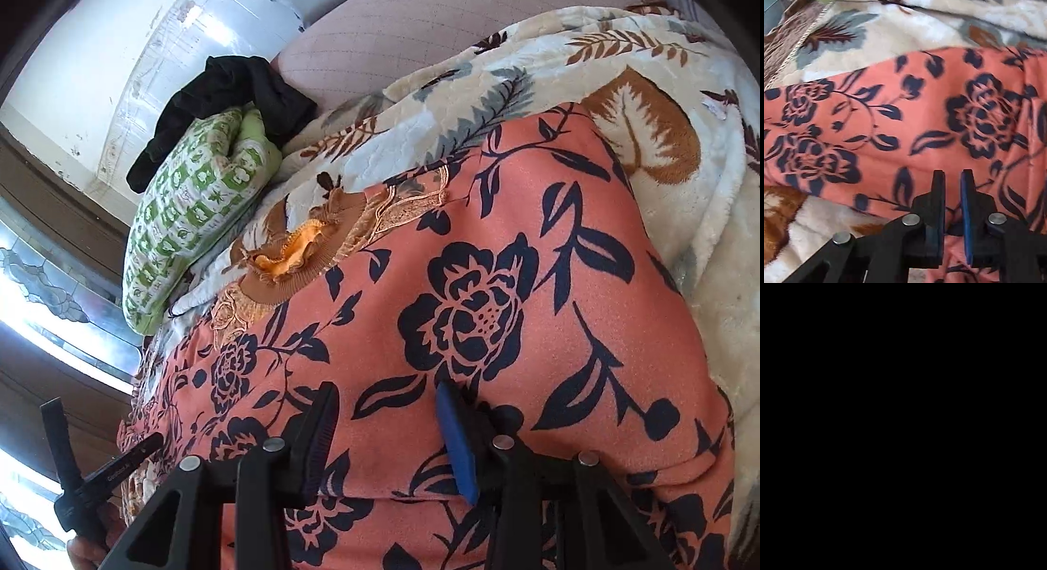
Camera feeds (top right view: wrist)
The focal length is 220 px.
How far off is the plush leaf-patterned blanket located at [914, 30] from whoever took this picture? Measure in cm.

25.1 centimetres

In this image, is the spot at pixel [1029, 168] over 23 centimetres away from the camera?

no

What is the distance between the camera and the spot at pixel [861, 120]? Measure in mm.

194 millimetres

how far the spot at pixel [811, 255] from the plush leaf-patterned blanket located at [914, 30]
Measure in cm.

26.2 centimetres

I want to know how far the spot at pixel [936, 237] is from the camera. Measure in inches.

2.9 inches

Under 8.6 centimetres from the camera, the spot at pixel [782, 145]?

no

